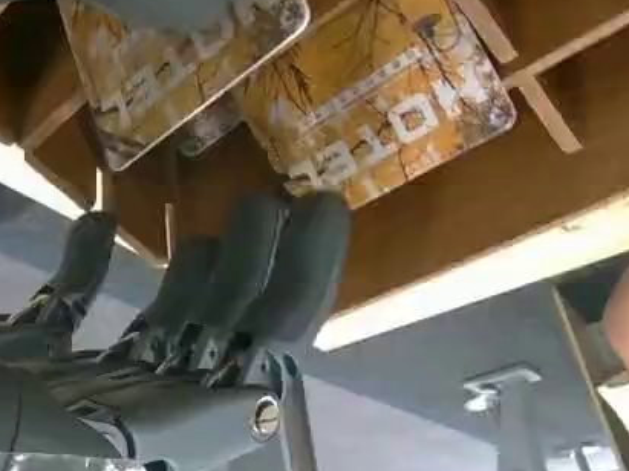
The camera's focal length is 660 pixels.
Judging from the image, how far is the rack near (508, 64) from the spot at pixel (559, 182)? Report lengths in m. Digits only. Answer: 0.039
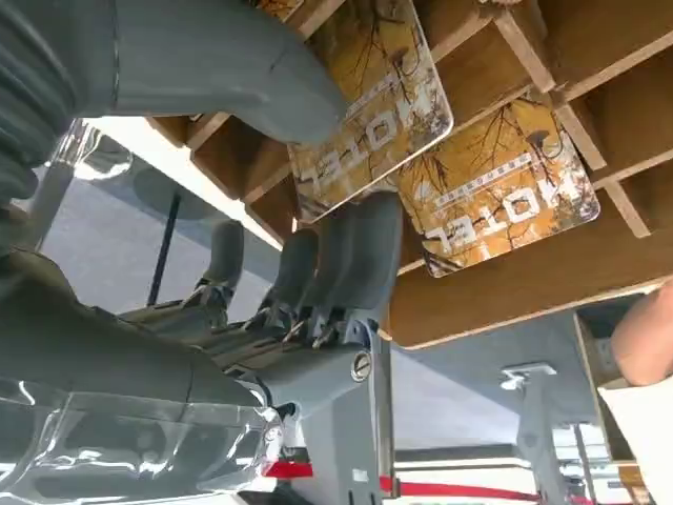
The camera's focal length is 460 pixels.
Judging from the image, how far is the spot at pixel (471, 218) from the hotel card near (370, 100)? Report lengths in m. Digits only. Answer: 0.048
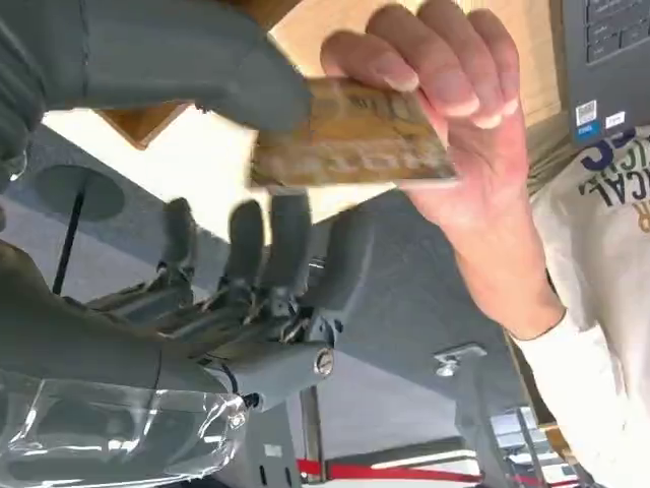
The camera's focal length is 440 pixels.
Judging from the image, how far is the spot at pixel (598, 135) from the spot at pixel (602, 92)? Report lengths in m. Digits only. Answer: 0.059
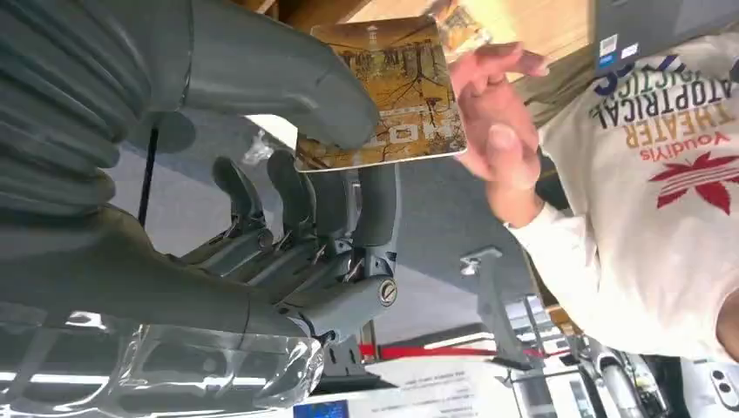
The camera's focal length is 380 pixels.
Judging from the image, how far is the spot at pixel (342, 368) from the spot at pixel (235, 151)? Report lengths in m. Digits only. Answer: 0.996
